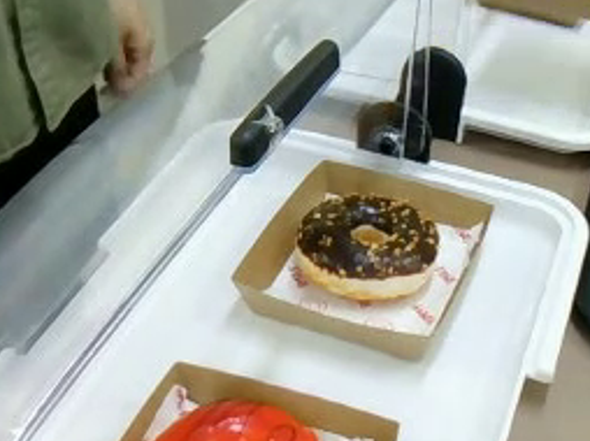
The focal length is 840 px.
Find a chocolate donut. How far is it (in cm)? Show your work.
Pixel: (365, 249)
Opposite edges: (298, 248), (437, 248)
Span in the image = 437 - 298 = 139 px
Actual span: about 9.4 cm
Distance = focal length * actual span / span in the image = 840 * 9.4 / 139 = 56.8 cm
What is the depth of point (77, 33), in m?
0.683
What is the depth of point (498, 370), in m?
0.536
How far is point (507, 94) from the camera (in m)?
0.787
